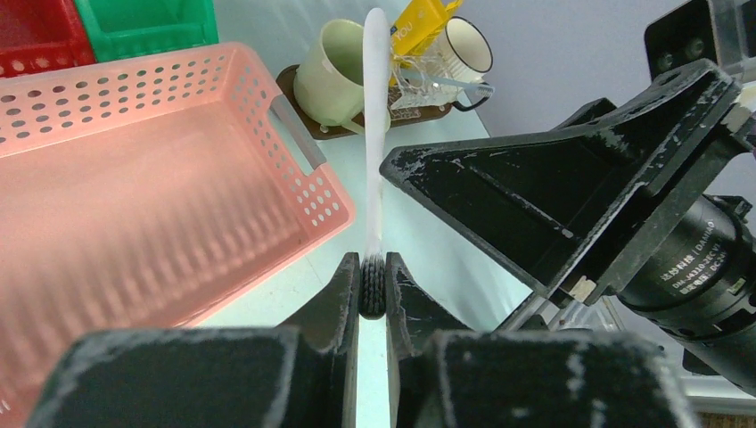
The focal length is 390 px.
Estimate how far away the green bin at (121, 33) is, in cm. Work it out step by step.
True size ≈ 11.8 cm
Edge pixels: (86, 31), (217, 31)
Size in pixels = 217 - 86 = 131 px
Depth = focal length × true size / size in pixels = 390 × 11.8 / 131 = 35.1 cm
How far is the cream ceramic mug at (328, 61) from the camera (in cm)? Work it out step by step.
True size ≈ 10.9 cm
Edge pixels: (328, 22), (328, 126)
Size in pixels = 126 - 22 = 104 px
Depth = focal length × true size / size in pixels = 390 × 10.9 / 104 = 40.9 cm
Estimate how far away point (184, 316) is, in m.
0.338
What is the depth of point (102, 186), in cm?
34.0
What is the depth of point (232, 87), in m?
0.405
